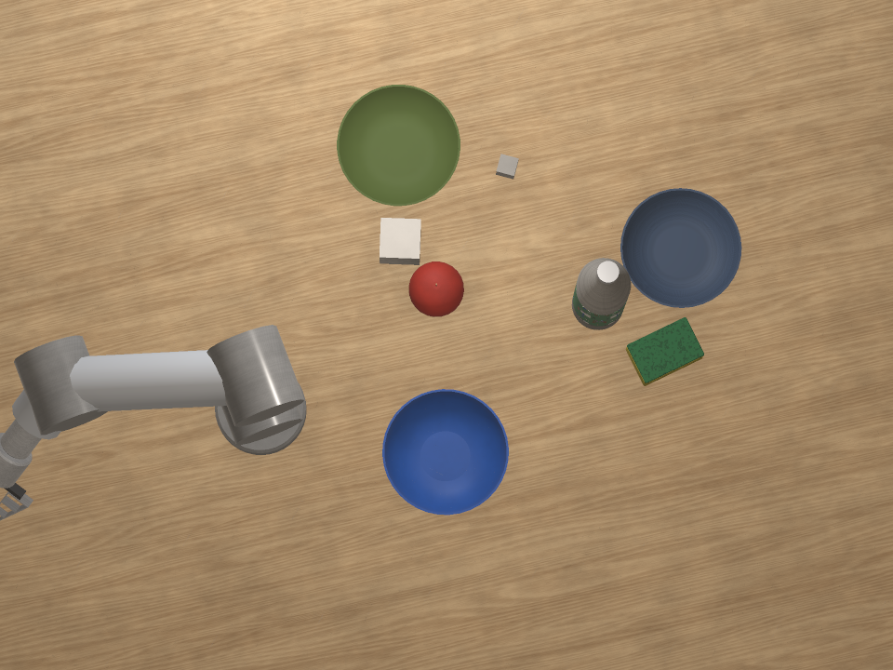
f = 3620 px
estimated depth of the bowl located at x=681, y=247	5.27 metres
the block located at x=507, y=166 depth value	5.27 metres
the bowl located at x=681, y=247 / pixel x=705, y=248 distance	0.04 metres
